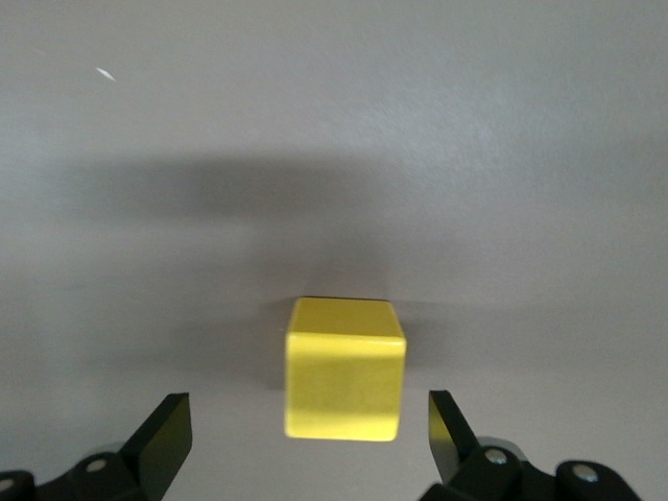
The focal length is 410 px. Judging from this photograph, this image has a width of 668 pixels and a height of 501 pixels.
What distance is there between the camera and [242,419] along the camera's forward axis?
8.90 inches

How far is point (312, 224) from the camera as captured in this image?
20.4 cm

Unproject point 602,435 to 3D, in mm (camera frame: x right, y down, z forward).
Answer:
(152, 105, 228)

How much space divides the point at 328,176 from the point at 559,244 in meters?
0.12

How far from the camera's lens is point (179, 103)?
7.55 inches

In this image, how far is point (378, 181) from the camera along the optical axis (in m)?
0.20

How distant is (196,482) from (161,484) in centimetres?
13.1

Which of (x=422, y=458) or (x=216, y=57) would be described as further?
(x=422, y=458)

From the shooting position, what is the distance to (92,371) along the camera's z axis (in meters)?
0.22

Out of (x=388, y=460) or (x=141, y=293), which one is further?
(x=388, y=460)

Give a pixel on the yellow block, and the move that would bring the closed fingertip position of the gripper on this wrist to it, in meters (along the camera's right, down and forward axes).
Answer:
(346,368), offset (0.015, -0.011, 0.005)

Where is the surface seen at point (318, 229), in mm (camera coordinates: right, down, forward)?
(-9, -12, 204)

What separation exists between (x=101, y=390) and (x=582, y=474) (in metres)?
0.23

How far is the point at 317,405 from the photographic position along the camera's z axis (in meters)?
0.17

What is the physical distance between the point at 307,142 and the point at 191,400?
0.15m

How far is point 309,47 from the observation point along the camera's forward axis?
0.611 feet

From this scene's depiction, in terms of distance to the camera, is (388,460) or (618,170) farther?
(388,460)

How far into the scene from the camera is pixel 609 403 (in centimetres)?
22.3
